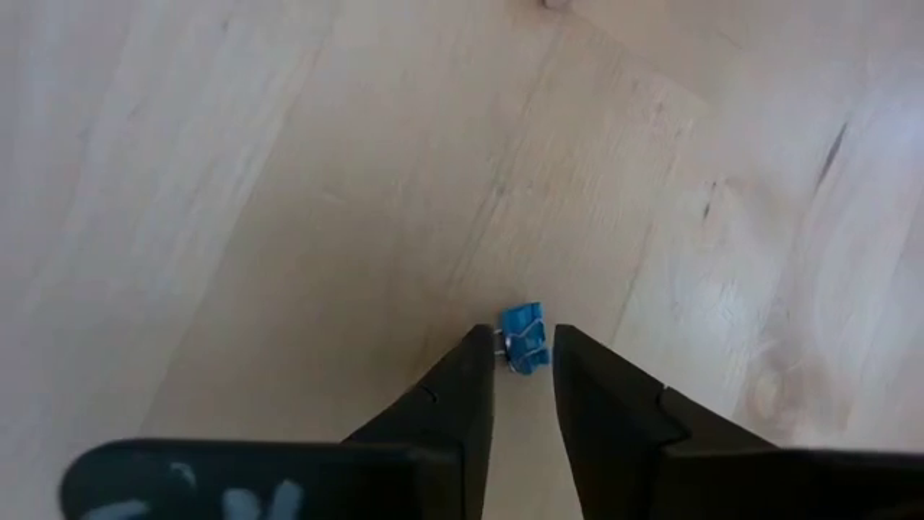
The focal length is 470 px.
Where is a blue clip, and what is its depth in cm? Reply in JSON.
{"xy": [523, 343], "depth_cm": 11.0}
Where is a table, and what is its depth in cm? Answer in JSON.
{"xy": [260, 172], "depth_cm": 9.6}
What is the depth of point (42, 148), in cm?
8.5
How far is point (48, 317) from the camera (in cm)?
8.5
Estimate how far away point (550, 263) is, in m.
0.12
